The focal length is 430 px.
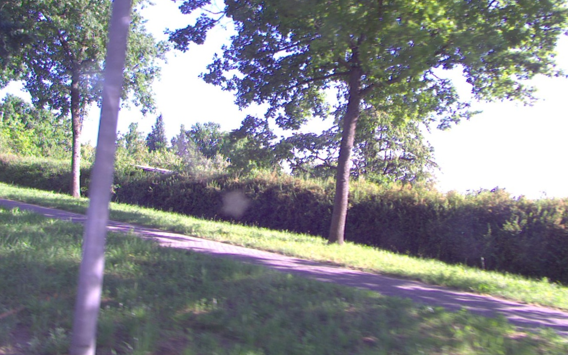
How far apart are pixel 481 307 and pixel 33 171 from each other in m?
30.0

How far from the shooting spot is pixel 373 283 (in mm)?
7756

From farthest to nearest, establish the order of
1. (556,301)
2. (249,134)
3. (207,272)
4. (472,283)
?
1. (249,134)
2. (472,283)
3. (556,301)
4. (207,272)

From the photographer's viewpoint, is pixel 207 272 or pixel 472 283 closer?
pixel 207 272

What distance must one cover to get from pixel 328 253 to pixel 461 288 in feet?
10.4

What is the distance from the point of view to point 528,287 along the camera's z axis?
27.9 feet

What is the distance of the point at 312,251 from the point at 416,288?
3.12m

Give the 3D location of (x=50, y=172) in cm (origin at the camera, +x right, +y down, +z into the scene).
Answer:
(-1439, -29, 2680)

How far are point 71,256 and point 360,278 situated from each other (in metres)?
5.10

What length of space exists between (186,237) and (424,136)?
1829 cm

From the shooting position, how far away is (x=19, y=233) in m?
8.52

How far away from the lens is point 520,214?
1317 centimetres

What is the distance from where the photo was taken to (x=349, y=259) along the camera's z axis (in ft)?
32.0

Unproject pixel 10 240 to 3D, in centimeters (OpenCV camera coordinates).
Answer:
(-496, 110, 780)

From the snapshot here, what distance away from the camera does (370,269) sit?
896cm

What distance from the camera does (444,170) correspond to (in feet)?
77.7

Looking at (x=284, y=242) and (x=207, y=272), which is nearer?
(x=207, y=272)

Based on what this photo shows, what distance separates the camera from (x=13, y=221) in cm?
971

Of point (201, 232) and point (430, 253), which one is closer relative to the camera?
point (201, 232)

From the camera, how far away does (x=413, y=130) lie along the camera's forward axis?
81.9ft

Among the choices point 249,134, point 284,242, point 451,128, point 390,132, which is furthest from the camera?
point 390,132

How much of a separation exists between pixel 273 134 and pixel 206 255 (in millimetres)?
7171

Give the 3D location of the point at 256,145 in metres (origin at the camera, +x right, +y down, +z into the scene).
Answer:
(-0.94, -1.02, 14.77)
